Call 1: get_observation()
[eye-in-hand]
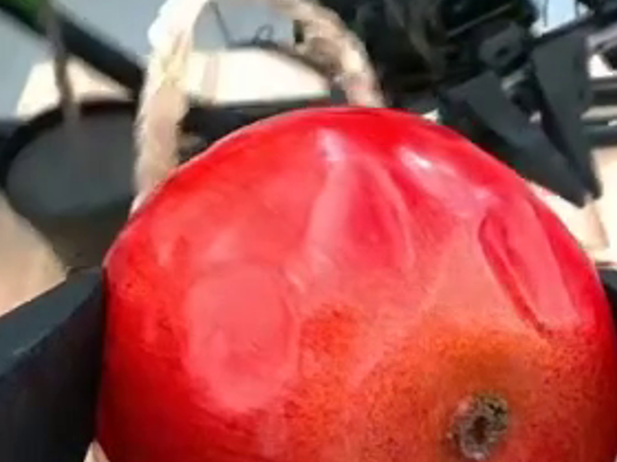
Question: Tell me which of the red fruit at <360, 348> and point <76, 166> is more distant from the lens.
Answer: point <76, 166>

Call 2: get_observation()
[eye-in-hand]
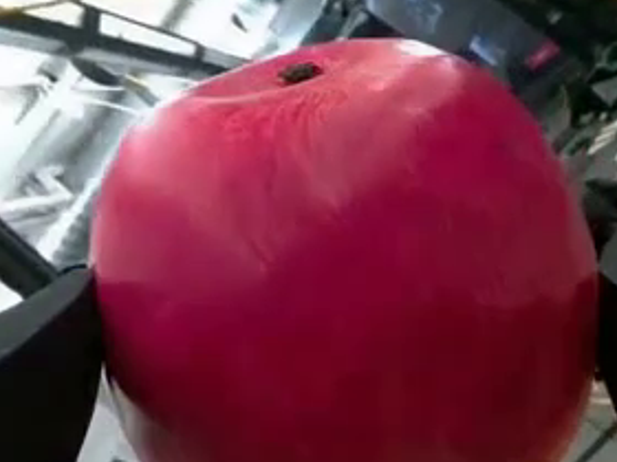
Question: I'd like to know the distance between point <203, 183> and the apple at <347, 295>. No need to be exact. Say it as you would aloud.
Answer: two centimetres

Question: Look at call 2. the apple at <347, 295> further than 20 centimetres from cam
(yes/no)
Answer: no

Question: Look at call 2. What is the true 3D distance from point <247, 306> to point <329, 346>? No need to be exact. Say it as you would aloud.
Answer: one centimetre

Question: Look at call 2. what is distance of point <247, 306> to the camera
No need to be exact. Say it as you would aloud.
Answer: eight centimetres

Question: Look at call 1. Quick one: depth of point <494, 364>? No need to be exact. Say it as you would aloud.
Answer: eight centimetres

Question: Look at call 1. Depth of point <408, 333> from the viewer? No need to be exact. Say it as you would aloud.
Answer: eight centimetres

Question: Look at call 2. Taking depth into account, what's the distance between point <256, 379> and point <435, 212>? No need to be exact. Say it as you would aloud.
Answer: three centimetres

